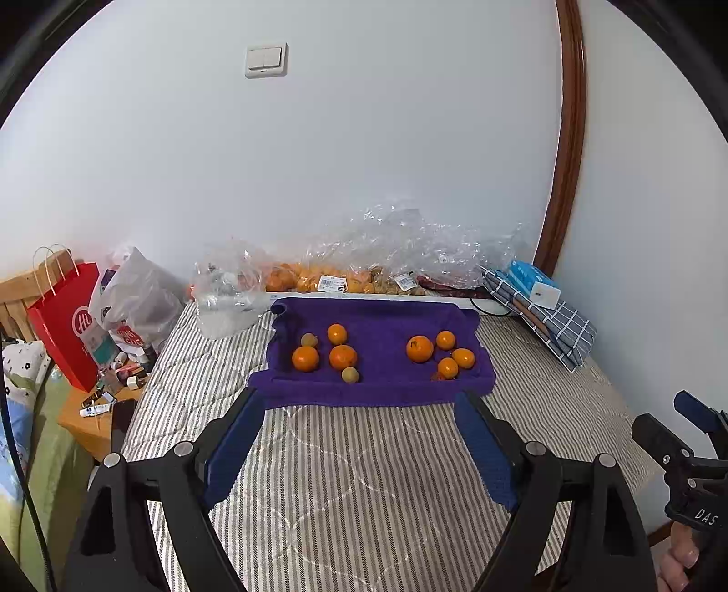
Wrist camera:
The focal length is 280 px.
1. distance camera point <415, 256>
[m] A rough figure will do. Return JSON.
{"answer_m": 0.62}
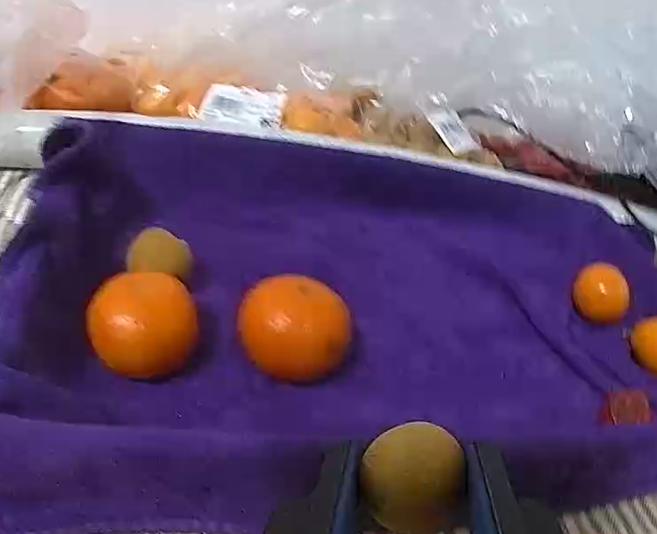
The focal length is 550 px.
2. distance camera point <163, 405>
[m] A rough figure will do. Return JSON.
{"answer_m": 0.18}
